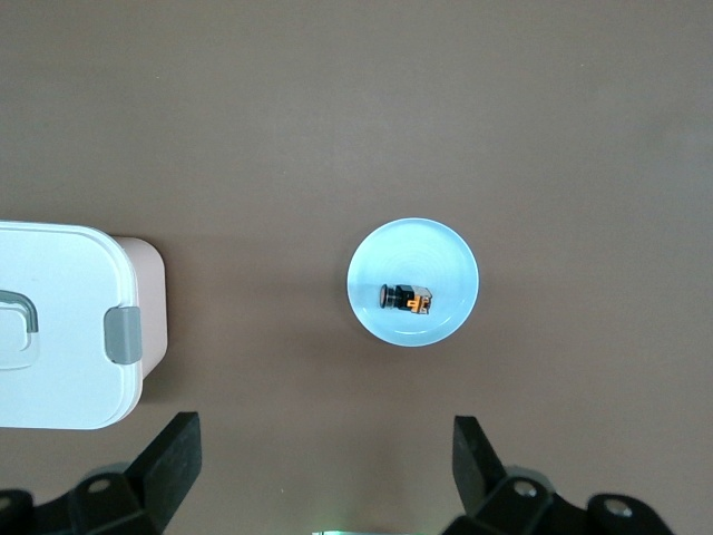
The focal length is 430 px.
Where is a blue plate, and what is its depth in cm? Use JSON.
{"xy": [414, 251], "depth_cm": 61.8}
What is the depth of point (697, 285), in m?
0.624
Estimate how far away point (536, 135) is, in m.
0.592
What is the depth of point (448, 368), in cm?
64.7
